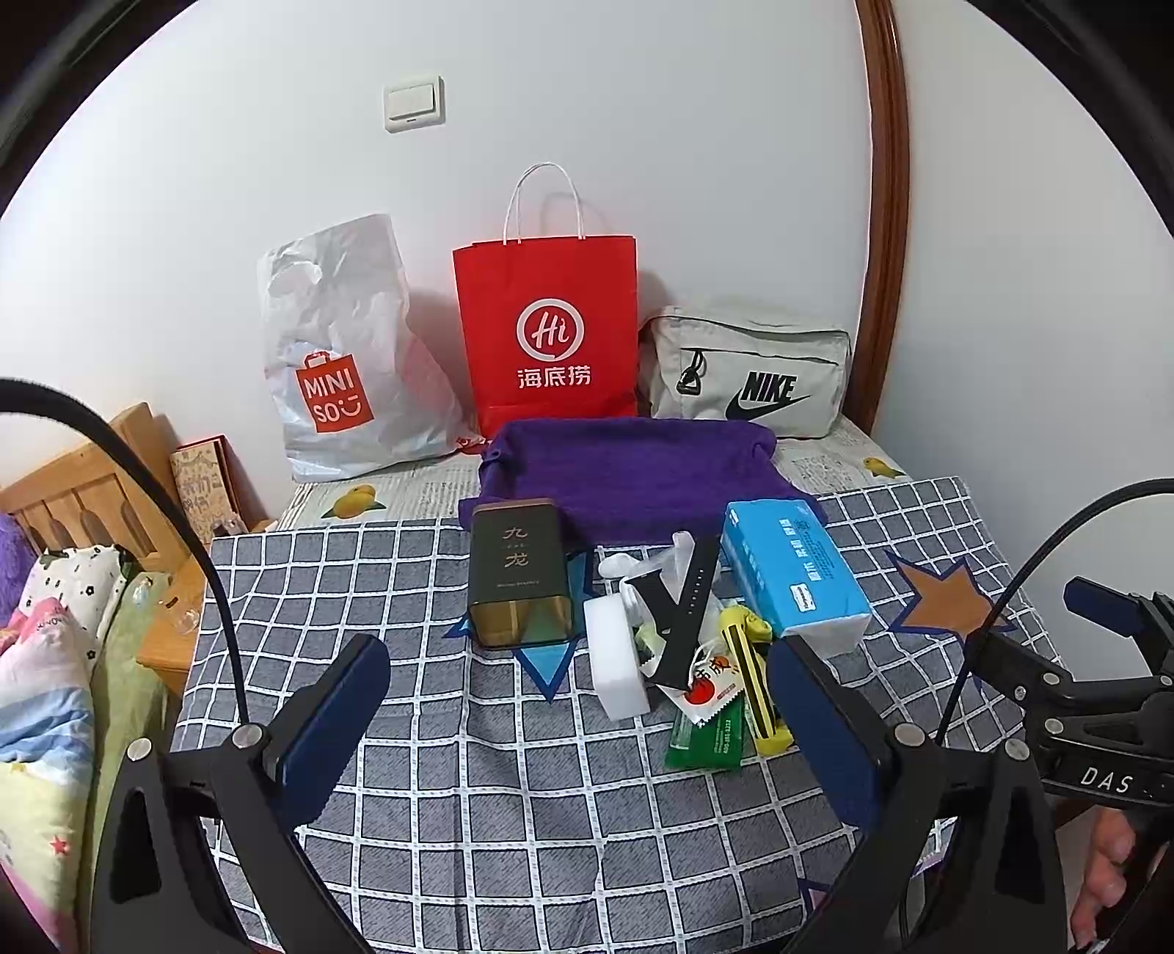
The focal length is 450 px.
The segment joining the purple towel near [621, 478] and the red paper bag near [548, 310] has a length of 23 centimetres.
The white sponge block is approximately 3 centimetres in width.
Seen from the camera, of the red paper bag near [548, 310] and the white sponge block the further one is the red paper bag.
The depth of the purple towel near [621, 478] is 54 centimetres.
